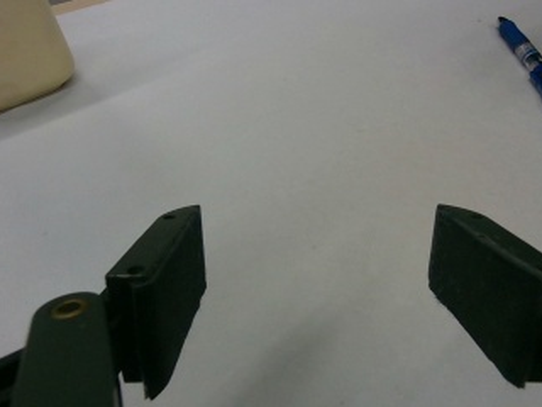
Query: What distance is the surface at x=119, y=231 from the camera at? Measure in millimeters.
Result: That's 183 mm.
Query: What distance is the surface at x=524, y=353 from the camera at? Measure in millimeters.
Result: That's 69 mm.
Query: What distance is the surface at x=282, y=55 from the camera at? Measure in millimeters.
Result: That's 298 mm.
